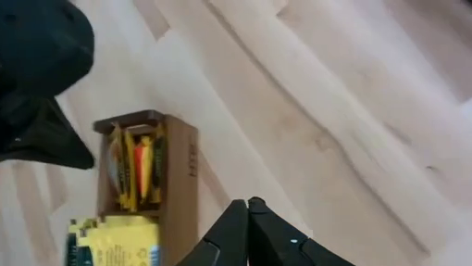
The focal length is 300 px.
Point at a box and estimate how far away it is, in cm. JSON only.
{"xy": [175, 212], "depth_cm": 24.8}
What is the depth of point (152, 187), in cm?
24.6
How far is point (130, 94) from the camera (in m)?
0.35
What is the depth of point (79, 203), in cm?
35.5
